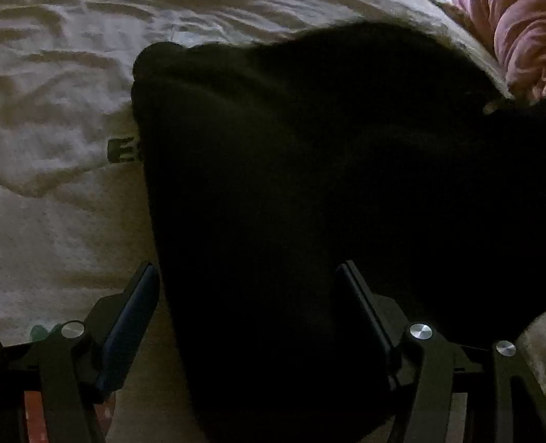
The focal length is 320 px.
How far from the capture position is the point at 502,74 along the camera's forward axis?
1.822ft

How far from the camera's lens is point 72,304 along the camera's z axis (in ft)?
0.43

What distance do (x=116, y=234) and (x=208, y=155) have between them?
66mm

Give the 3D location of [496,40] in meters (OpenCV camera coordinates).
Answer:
(0.560, -0.414, 0.536)

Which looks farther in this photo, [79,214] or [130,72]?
[130,72]

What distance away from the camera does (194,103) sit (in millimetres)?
163

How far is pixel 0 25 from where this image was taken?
0.617 ft

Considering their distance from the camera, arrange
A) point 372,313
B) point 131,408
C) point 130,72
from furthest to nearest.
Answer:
point 130,72 → point 131,408 → point 372,313

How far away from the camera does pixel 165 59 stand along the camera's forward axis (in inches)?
7.56

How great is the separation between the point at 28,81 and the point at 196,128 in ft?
0.52

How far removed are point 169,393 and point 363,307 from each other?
9.5 cm

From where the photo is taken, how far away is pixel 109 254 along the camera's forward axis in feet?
0.49

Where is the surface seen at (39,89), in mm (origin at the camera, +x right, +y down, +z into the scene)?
(-173, -95, 175)

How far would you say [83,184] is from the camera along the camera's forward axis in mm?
161

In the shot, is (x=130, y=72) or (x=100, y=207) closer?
(x=100, y=207)

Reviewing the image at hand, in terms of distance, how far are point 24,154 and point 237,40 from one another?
0.22 metres

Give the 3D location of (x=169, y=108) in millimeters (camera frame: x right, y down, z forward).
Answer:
(-57, -62, 162)

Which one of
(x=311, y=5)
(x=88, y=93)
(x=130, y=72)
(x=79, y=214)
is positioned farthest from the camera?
(x=311, y=5)

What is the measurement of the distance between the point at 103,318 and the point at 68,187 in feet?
0.38

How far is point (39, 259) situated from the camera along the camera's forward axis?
5.28 inches

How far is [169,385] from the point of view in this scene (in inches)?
5.00

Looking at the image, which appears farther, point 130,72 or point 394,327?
point 130,72

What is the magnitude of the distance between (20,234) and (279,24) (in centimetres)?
32.5
